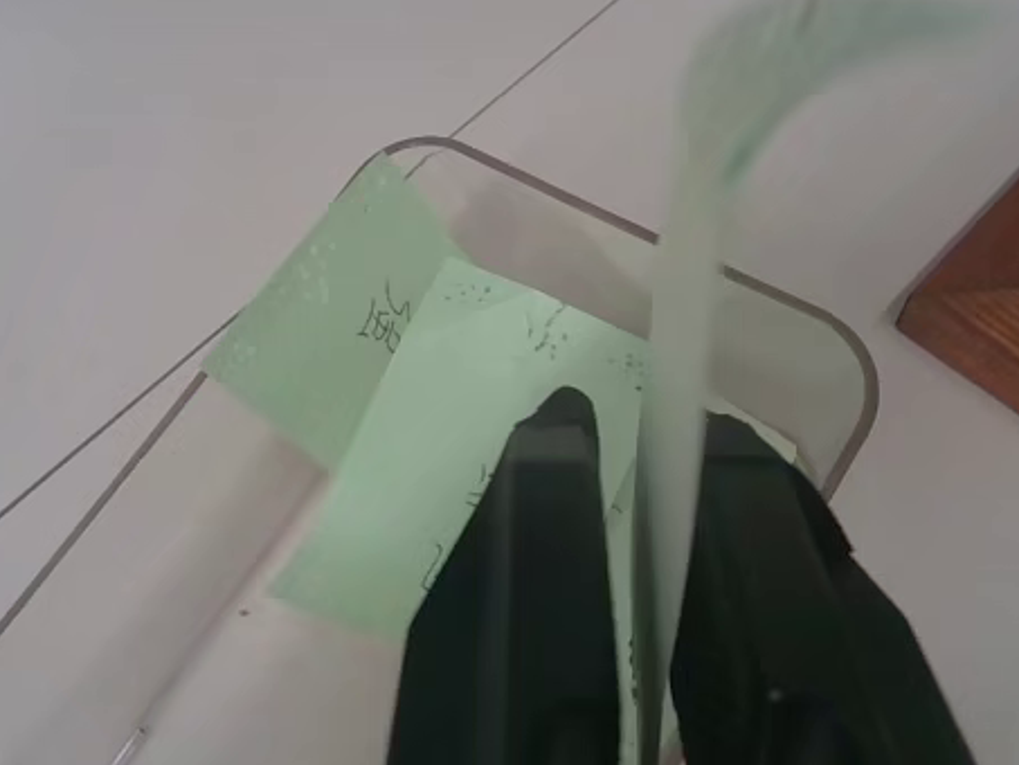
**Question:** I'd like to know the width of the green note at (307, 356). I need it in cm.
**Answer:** 2.6 centimeters

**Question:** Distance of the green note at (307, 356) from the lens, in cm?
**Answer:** 16.9 centimeters

